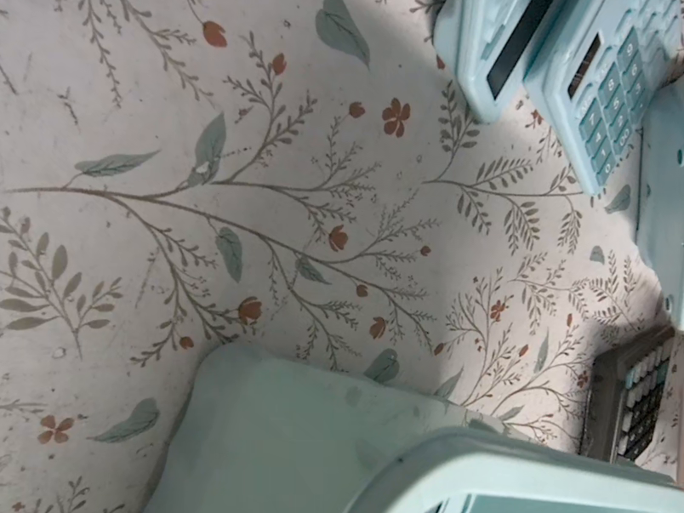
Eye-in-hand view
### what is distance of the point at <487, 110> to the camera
Somewhere near 29.5 centimeters.

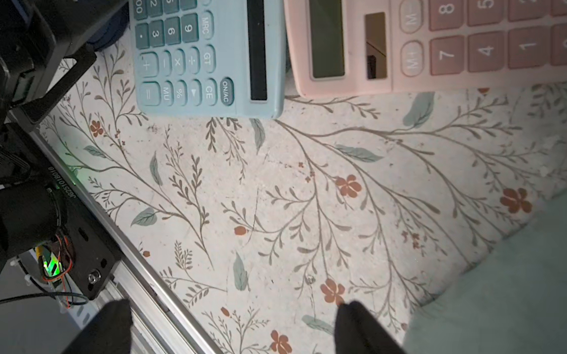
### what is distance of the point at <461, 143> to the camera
Somewhere near 21.3 centimeters.

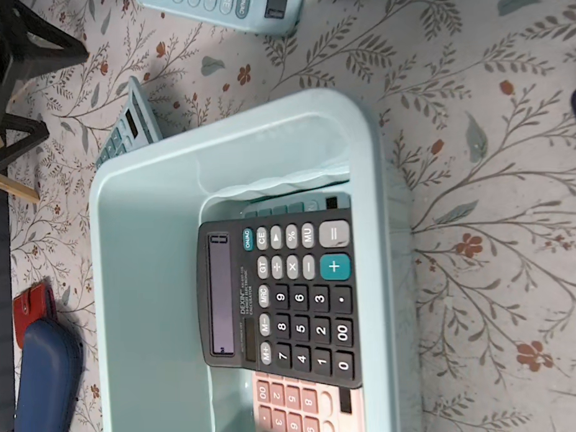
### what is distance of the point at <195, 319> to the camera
Somewhere near 35.3 centimeters.

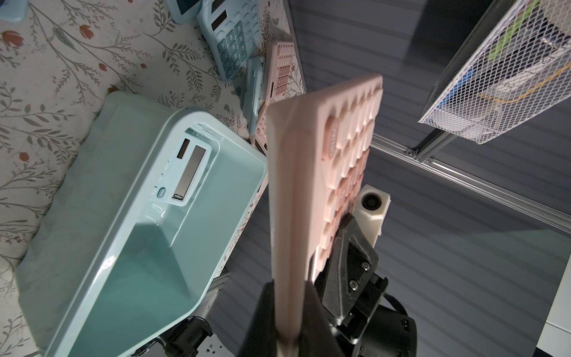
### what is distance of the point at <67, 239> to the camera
Somewhere near 19.8 centimeters.

